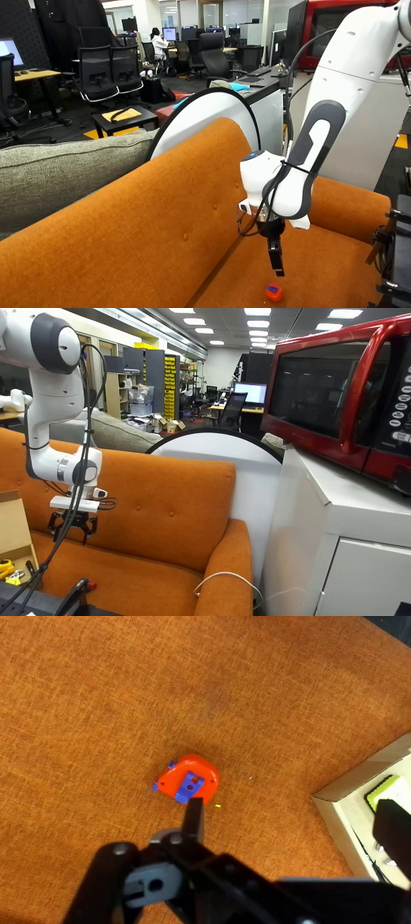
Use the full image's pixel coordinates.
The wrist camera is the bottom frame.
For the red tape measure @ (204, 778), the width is 5.6 cm.
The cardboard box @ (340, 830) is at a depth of 36.3 cm.
